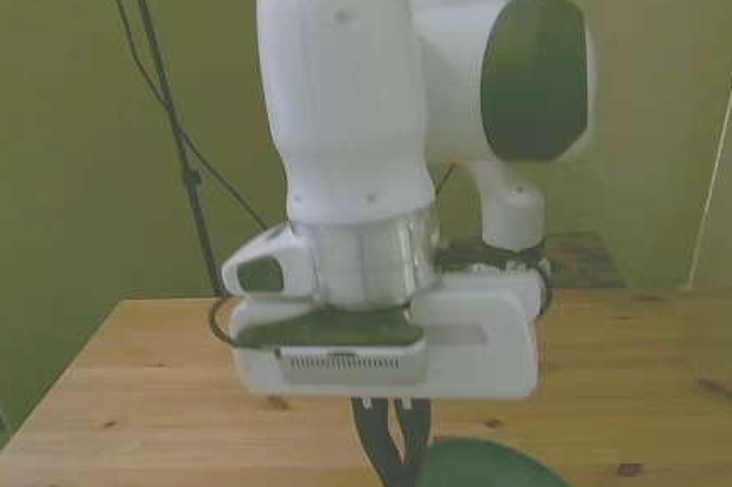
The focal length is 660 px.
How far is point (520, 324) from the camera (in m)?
0.376
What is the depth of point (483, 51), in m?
0.364
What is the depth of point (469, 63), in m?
0.367
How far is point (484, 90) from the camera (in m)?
0.369
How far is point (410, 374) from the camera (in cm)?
40.7
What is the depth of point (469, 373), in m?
0.397
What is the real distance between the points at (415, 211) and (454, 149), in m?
0.078
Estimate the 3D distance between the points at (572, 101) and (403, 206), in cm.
11.4
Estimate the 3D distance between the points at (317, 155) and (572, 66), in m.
0.150
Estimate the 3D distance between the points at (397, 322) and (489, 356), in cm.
5.9
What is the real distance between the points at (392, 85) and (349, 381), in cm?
18.3
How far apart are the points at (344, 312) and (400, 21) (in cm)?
15.6
